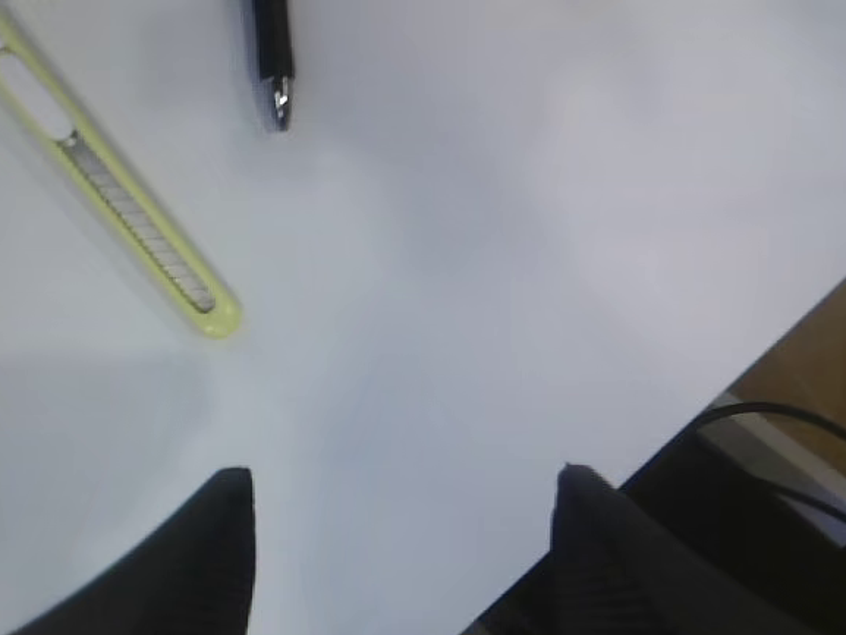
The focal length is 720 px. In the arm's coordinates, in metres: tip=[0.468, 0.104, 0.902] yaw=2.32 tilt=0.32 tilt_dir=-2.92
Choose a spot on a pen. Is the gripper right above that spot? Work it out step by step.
Pen: pixel (271, 28)
Where the gripper would land: (338, 384)
Offset right in the image ≈ -0.023 m
Offset up in the image ≈ 0.115 m
Image right, in the arm's axes = (cos(yaw), sin(yaw)) = (cos(2.32), sin(2.32)) = (-0.681, 0.732)
Image up, in the arm's axes = (-sin(yaw), cos(yaw)) = (-0.732, -0.681)
Move = offset right · image right + offset up · image up = -0.023 · (-0.681, 0.732) + 0.115 · (-0.732, -0.681) = (-0.069, -0.095) m
New position = tip + move = (0.468, 0.104) + (-0.069, -0.095) = (0.399, 0.009) m
Length of the move = √((-0.069)² + (-0.095)²) = 0.117 m
Lined up (within 0.02 m)? 0.117 ≥ 0.02, so no
